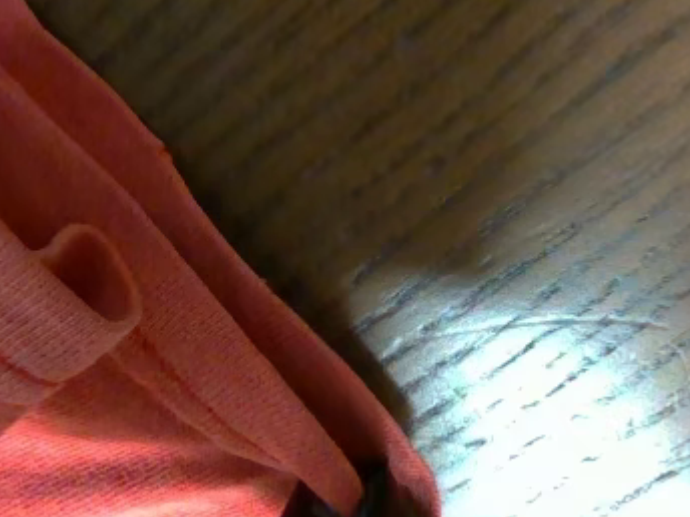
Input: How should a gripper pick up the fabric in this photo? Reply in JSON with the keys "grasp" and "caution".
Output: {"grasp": "pinch a raised fold of the fabric and lift slowly", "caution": "avoid scraping the surface underneath"}
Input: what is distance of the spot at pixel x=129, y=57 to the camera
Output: Approx. 0.076 m
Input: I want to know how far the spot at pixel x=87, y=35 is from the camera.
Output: Approx. 0.075 m
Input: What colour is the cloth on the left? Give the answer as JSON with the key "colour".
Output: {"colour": "coral red"}
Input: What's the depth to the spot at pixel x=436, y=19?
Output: Approx. 0.073 m
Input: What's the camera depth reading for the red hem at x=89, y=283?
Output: Approx. 0.073 m
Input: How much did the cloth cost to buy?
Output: The photo can't show what the cloth cost, so I can't tell.
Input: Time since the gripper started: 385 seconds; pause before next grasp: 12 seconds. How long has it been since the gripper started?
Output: It has been 385 seconds since the gripper started.
